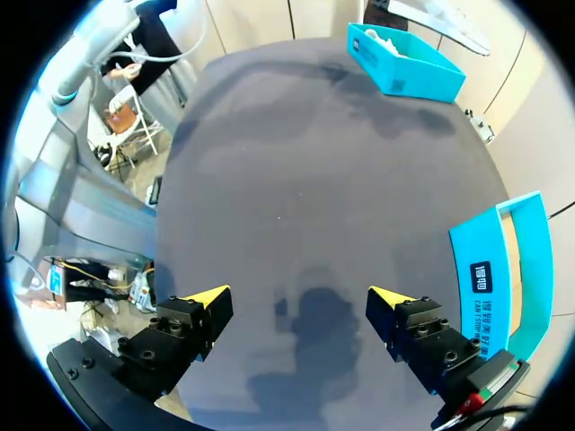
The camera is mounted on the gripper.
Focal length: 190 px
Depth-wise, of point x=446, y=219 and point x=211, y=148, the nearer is point x=446, y=219.
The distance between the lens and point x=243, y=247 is 33 cm.
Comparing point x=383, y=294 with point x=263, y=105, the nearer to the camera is point x=383, y=294.
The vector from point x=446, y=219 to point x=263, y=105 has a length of 52 cm.
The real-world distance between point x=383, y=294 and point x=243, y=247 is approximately 28 cm.
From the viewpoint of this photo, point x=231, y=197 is 36 cm away.
